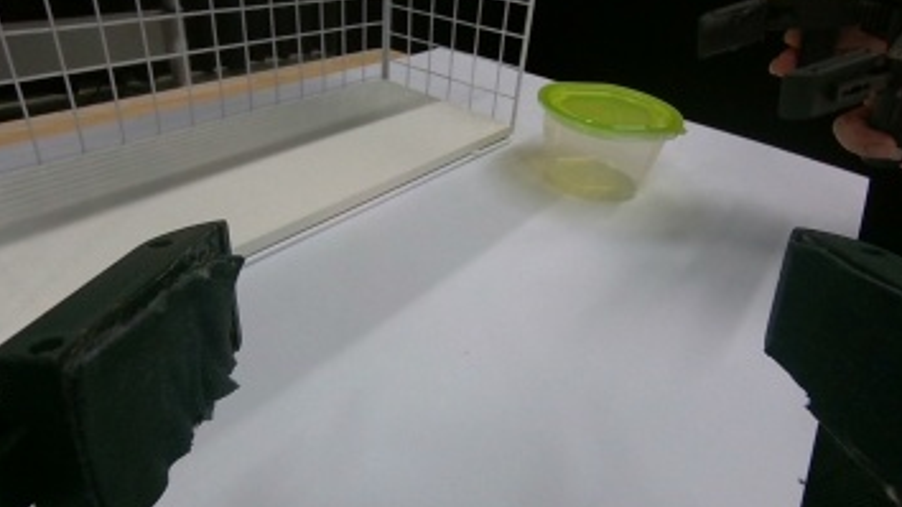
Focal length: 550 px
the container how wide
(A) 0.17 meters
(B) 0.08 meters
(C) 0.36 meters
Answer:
(B)
